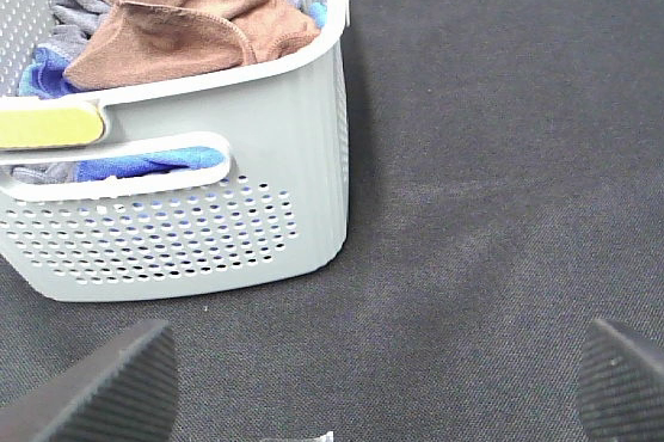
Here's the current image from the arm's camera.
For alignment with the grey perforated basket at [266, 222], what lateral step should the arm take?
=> 6.7 cm left.
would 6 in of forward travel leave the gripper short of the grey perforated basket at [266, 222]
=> Yes.
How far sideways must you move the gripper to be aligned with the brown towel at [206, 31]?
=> 13.2 cm left.
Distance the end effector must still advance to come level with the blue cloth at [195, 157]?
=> ~21.6 cm.
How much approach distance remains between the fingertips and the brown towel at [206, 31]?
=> ~39.0 cm.
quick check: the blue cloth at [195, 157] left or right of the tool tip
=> Left.
